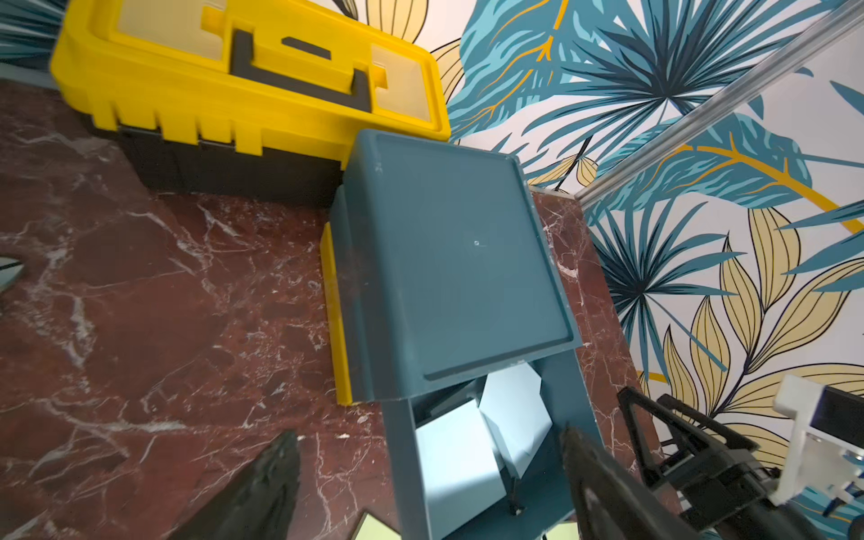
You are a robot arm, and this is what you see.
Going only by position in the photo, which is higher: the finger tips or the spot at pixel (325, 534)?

the finger tips

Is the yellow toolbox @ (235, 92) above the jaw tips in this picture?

yes

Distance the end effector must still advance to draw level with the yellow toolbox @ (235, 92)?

approximately 9.4 inches

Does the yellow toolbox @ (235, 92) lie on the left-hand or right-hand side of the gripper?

left

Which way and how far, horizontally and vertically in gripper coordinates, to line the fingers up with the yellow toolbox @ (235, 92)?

left: 6.7 inches and up: 3.8 inches

